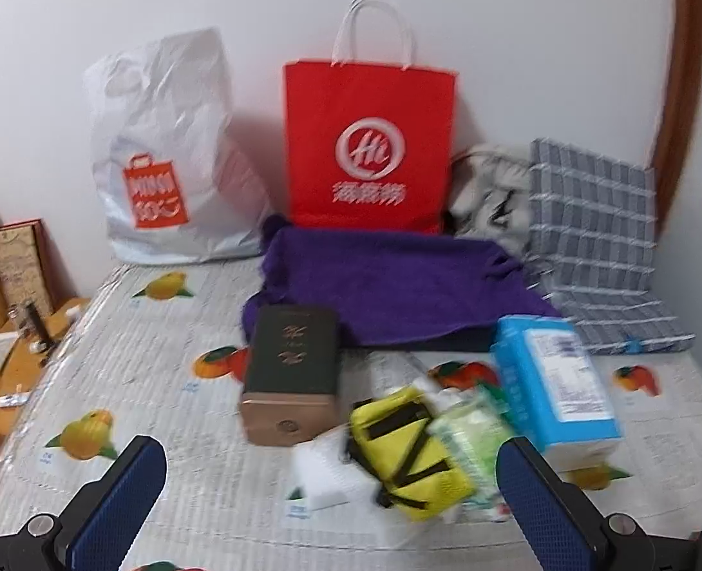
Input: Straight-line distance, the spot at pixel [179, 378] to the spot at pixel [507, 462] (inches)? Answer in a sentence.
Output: A straight line from the spot at pixel [179, 378] to the spot at pixel [507, 462] would be 14.1 in long.
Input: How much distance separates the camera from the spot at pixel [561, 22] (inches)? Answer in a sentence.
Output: The distance from the camera to the spot at pixel [561, 22] comes out to 19.4 in.
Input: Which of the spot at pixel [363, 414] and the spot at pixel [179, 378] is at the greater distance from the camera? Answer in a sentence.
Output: Seen from the camera, of the spot at pixel [363, 414] and the spot at pixel [179, 378] the further one is the spot at pixel [179, 378].
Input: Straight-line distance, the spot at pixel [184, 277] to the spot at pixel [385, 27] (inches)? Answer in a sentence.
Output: In the real scene, the spot at pixel [184, 277] and the spot at pixel [385, 27] are separated by 18.8 in, point to point.
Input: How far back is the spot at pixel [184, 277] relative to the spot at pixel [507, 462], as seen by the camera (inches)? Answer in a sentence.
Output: Along the optical axis, the spot at pixel [184, 277] is offset behind the spot at pixel [507, 462] by 16.2 in.
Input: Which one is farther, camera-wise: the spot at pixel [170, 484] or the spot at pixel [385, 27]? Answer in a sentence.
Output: Seen from the camera, of the spot at pixel [170, 484] and the spot at pixel [385, 27] the further one is the spot at pixel [385, 27].
